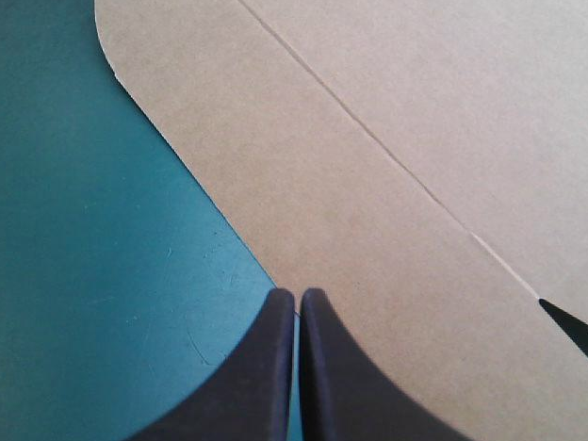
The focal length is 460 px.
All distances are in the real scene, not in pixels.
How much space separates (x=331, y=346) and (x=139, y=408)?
0.621ft

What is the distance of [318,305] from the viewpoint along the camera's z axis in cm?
10.9

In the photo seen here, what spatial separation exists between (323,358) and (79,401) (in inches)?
8.14

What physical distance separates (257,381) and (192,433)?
0.69 inches

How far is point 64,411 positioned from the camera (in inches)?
9.54

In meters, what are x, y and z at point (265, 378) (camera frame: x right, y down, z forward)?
(-0.005, 0.026, 0.079)

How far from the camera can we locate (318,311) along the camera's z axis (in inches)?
4.16

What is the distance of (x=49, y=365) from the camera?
0.250 metres

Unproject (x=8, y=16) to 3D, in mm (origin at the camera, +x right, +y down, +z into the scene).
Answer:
(-208, -149, 335)

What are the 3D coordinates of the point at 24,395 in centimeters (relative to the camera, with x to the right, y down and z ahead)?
(-13.8, 9.0, 24.5)

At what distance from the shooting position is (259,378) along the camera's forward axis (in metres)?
0.079

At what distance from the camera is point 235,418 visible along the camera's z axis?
0.219ft

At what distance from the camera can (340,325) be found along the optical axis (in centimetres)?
9.7

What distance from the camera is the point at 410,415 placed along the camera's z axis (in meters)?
0.069

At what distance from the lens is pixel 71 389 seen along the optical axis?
24.6 centimetres
